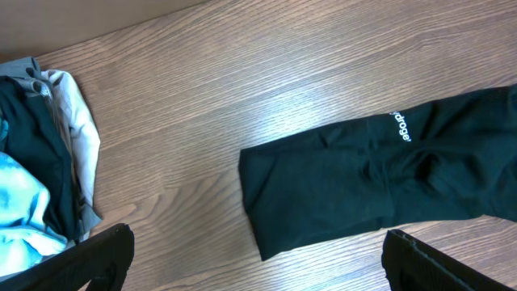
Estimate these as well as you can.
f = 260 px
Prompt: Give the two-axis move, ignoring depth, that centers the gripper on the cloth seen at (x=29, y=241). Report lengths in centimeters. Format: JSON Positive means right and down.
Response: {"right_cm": -23.5, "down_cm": 13.2}

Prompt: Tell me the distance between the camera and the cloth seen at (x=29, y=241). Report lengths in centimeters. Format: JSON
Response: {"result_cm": 26.6}

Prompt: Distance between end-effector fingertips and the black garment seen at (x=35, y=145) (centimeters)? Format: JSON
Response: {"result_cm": 31.6}

